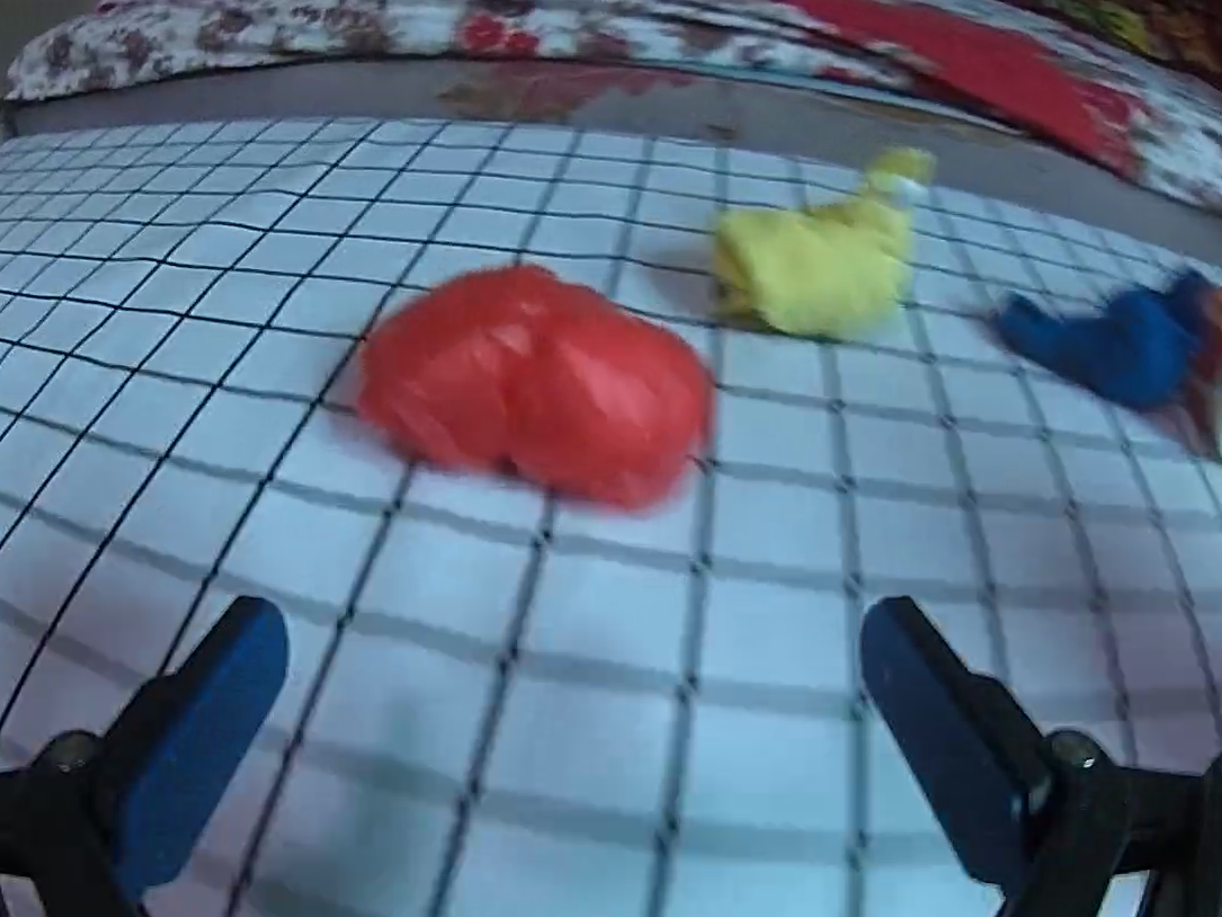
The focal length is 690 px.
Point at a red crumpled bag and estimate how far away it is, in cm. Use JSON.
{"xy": [534, 384], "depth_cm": 18.1}
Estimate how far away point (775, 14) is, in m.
0.418
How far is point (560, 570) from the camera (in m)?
0.184
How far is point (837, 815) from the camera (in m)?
0.130
